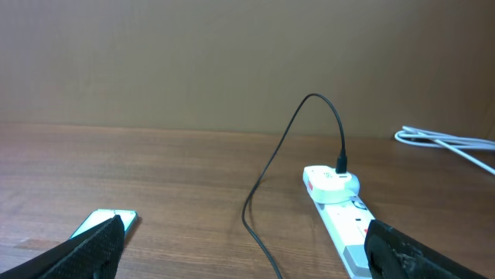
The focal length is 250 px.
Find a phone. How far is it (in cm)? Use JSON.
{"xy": [129, 213], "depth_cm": 36.2}
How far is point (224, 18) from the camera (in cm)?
54.2
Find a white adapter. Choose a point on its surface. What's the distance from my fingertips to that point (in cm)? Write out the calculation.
Where the fingertips would meet: pixel (244, 230), depth ≈ 9.5 cm
White adapter: pixel (332, 187), depth ≈ 34.8 cm
Forward = object depth - fingertip depth = 34.8 - 9.5 = 25.3 cm
Right of the fingertips ≈ 12.2 cm
Down from the fingertips ≈ 3.3 cm
Straight-line distance = sqrt(forward^2 + right^2 + down^2) = sqrt(25.3^2 + 12.2^2 + 3.3^2) = 28.3 cm
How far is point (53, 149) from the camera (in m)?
0.56
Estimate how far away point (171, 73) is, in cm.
60.5
